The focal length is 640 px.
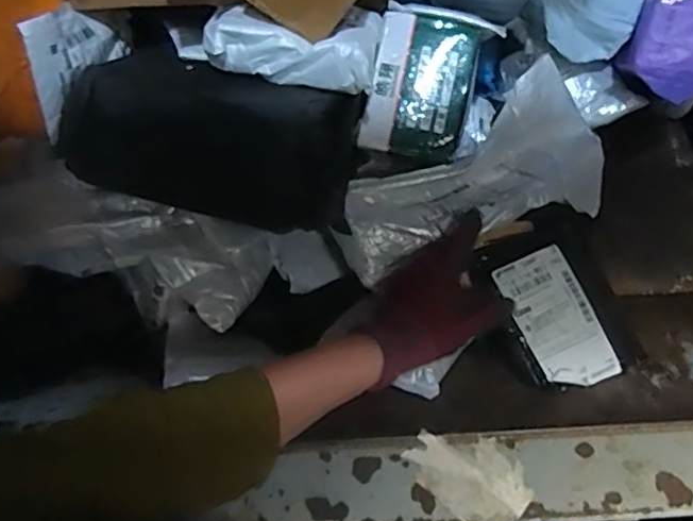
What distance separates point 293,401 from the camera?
1.534 feet

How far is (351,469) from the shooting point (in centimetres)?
52.8

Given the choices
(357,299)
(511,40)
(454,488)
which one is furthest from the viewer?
(511,40)

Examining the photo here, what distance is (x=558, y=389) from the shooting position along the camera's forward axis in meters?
0.553

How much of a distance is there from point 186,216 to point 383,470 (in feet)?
0.968

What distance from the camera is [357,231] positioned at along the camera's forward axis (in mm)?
577

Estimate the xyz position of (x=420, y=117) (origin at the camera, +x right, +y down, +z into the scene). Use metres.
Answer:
(0.075, -0.144, 0.627)

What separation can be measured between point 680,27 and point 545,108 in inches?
6.17

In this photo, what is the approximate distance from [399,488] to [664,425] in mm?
224

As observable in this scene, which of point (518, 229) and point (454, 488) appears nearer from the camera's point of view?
point (454, 488)

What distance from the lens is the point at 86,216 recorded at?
24.32 inches

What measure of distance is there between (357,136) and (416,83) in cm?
7.9

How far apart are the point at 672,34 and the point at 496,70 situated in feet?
0.666

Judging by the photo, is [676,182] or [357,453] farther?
[676,182]

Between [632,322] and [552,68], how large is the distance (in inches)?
10.66

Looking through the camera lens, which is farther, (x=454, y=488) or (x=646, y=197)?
(x=646, y=197)

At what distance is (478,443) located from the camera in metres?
0.530

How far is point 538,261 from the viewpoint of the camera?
59.0 centimetres

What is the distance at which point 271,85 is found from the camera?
0.592 meters

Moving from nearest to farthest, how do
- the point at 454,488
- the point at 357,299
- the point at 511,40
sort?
the point at 454,488 < the point at 357,299 < the point at 511,40

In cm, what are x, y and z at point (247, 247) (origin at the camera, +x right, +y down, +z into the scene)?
(-9.3, -1.4, 61.4)

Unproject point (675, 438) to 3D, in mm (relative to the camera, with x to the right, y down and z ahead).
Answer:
(268, 144, 522)

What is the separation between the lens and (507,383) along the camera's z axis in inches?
22.00
